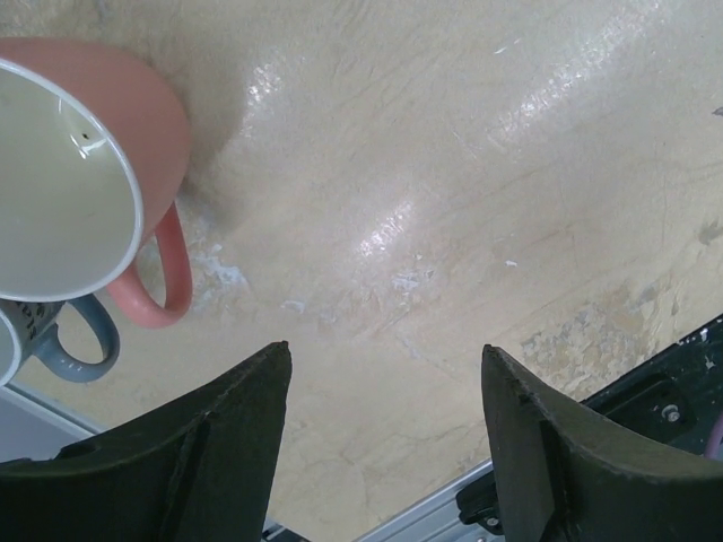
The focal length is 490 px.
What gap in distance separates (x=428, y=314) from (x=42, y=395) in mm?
260

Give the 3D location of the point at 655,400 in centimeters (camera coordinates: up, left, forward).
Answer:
(-10.0, -22.6, 34.9)

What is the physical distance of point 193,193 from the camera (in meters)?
0.27

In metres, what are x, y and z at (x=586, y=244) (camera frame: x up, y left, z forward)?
(0.017, -0.142, 0.292)

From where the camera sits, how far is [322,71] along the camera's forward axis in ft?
0.79

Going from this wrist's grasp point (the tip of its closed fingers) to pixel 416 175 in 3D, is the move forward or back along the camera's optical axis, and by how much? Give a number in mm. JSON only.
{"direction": "forward", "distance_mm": 120}

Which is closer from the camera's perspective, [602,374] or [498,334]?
[498,334]

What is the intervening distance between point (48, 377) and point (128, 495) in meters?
0.32

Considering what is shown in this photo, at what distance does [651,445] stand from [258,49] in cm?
23.1

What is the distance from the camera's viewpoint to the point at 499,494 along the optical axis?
0.12 m

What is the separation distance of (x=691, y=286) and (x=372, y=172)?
0.23 metres

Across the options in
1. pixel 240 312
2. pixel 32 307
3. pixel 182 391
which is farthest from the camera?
pixel 182 391

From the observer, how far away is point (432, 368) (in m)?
0.34

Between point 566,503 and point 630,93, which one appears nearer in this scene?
point 566,503

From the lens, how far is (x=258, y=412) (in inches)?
4.60

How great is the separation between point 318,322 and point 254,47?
0.16 m

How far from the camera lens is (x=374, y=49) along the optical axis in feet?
0.78

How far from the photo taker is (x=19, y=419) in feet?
1.16

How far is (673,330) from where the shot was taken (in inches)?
12.93

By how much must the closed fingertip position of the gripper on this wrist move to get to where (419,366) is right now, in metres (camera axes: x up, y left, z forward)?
(-0.041, -0.033, 0.187)

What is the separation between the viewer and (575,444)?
7.2 centimetres

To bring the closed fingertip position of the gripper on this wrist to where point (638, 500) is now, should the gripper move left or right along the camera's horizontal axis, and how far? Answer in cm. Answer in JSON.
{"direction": "right", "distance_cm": 2.0}

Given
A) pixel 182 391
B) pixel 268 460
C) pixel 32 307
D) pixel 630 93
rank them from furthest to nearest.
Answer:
pixel 182 391, pixel 630 93, pixel 32 307, pixel 268 460

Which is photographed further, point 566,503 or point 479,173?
point 479,173

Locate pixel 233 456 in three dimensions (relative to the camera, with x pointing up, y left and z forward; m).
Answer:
(-0.038, 0.026, 0.102)

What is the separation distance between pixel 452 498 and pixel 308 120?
1.075 ft

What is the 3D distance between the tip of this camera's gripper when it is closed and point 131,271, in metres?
0.11
